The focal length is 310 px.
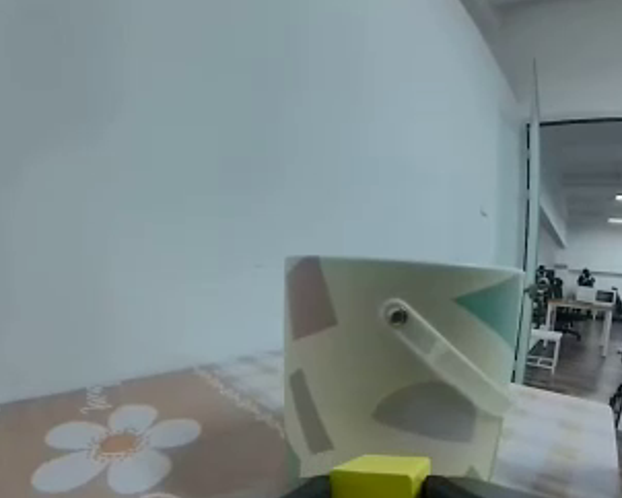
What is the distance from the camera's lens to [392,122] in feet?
3.142

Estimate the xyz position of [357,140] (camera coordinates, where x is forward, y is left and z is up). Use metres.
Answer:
(0.843, -0.117, 0.296)

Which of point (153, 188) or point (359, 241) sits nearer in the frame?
point (153, 188)

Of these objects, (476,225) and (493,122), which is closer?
(476,225)

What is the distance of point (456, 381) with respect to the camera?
0.446 ft

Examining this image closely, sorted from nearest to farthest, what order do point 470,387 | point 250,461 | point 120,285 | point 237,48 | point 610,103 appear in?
point 470,387
point 250,461
point 120,285
point 237,48
point 610,103

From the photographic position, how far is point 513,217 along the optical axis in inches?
80.04

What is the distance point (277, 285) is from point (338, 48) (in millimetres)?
638

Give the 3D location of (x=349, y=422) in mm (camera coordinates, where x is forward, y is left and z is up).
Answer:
(152, -18, -95)

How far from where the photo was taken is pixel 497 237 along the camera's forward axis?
173.2 cm

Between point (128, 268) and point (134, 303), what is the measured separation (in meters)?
0.055

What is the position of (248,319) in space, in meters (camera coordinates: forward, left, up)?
(0.616, 0.128, -0.138)

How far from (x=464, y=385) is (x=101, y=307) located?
0.510 meters

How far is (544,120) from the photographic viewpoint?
2.084 m

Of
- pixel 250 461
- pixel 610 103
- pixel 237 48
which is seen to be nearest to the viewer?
pixel 250 461

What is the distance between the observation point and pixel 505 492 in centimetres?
5.8

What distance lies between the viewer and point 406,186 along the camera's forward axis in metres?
1.007

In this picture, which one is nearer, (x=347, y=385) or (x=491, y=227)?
(x=347, y=385)

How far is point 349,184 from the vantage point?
2.688 ft

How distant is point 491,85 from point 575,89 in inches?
37.89

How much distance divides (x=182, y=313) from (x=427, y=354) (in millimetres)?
488

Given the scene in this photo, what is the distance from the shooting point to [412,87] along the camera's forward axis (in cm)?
105.6

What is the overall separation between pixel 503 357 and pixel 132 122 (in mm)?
595
